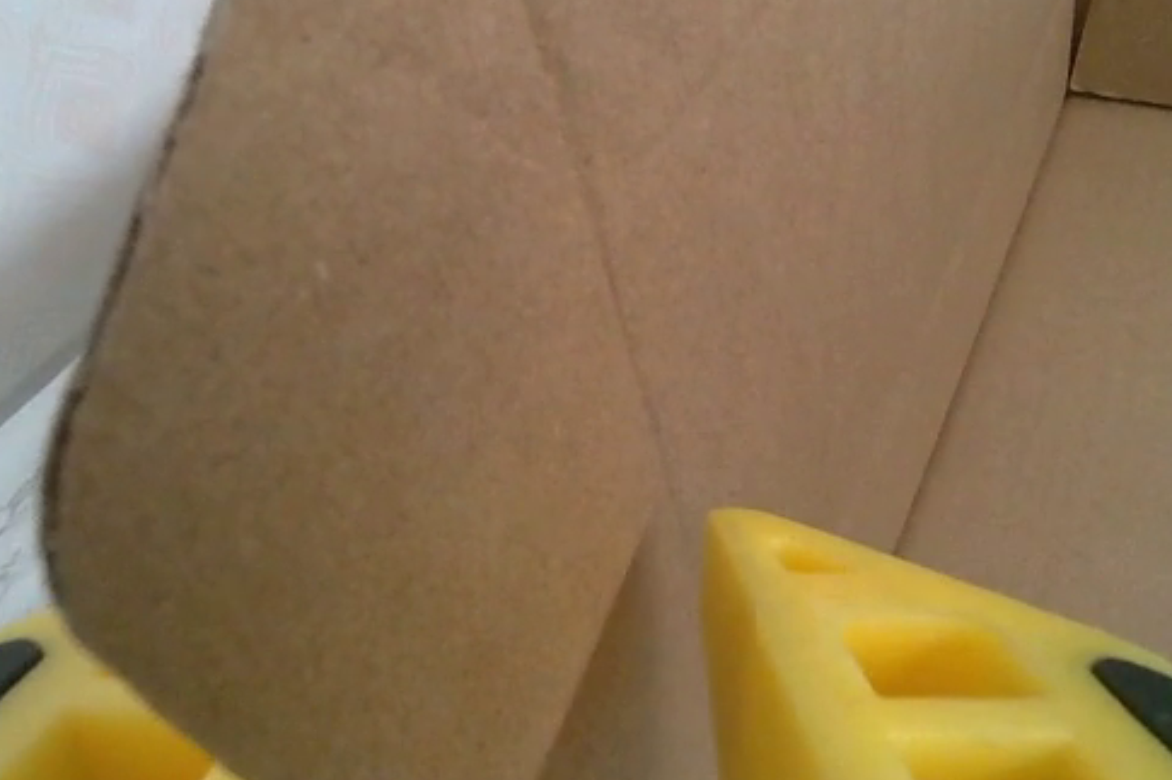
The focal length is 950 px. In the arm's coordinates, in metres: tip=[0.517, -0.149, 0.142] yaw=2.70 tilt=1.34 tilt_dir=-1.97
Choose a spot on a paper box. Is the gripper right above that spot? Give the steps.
Paper box: pixel (581, 216)
Where the gripper would land: (569, 556)
Offset right in the picture: about 0.007 m
Offset up in the picture: about 0.007 m
Picture right, in the arm's axes = (cos(yaw), sin(yaw)) = (cos(2.70), sin(2.70)) = (-0.904, 0.427)
Picture up, in the arm's axes = (-sin(yaw), cos(yaw)) = (-0.427, -0.904)
Move = offset right * picture right + offset up * picture up = 0.007 * (-0.904, 0.427) + 0.007 * (-0.427, -0.904) = (-0.009, -0.003) m
Target = tip + move = (0.517, -0.149) + (-0.009, -0.003) = (0.508, -0.152) m
Distance to move = sqrt((-0.009)^2 + (-0.003)^2) = 0.009 m
Lined up (within 0.02 m)? 0.009 < 0.02, so yes
